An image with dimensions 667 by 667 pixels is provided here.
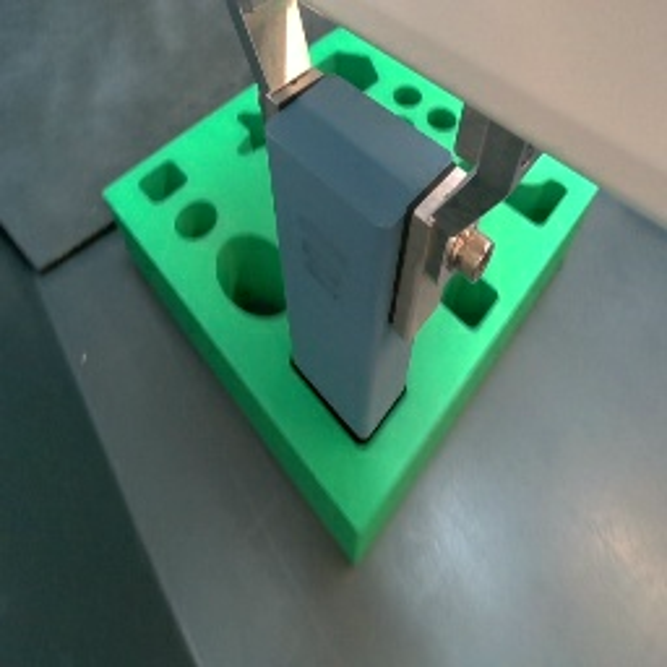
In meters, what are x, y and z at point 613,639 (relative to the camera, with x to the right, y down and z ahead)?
(0.138, 0.109, 0.194)

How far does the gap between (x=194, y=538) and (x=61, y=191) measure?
22.0 cm

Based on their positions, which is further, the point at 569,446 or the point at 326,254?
the point at 569,446

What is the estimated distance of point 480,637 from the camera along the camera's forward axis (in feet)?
0.642

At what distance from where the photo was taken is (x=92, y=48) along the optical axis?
300 millimetres

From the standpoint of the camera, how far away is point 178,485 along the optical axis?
23.1 cm

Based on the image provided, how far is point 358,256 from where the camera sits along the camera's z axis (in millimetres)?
117

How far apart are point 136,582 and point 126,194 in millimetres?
178

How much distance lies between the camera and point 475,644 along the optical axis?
19.4 centimetres

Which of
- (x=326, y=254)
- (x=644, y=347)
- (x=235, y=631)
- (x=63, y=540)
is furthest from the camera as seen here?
(x=644, y=347)

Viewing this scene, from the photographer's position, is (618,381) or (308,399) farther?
(618,381)

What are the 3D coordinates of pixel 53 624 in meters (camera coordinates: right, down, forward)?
(-0.092, 0.073, 0.136)

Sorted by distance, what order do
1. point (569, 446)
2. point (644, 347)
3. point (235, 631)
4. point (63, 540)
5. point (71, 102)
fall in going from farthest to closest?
point (71, 102), point (644, 347), point (569, 446), point (235, 631), point (63, 540)

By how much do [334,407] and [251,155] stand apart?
0.521 ft

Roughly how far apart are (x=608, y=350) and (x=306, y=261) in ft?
0.749

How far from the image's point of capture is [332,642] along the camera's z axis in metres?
0.196

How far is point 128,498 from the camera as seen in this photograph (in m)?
0.228

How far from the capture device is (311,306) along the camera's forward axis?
0.154m

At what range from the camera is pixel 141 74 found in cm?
31.7

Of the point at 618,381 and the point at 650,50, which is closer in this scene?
the point at 650,50

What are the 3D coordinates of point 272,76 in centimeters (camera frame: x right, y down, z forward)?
(-1.7, -6.1, 12.6)

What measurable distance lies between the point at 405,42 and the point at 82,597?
0.582 feet

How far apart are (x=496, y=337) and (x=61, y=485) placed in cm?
21.8
